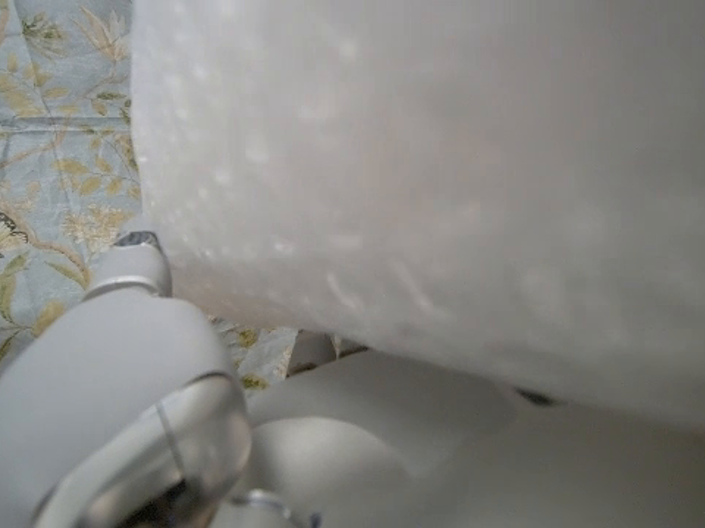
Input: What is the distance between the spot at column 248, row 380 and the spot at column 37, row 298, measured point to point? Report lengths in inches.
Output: 10.9 in
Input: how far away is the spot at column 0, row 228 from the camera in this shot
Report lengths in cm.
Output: 32.7 cm
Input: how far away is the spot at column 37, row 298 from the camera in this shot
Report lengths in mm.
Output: 321 mm
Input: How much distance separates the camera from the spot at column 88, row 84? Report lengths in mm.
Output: 456 mm
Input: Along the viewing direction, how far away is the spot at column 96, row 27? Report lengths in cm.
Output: 49.2 cm
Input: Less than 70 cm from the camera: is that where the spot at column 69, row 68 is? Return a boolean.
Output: true
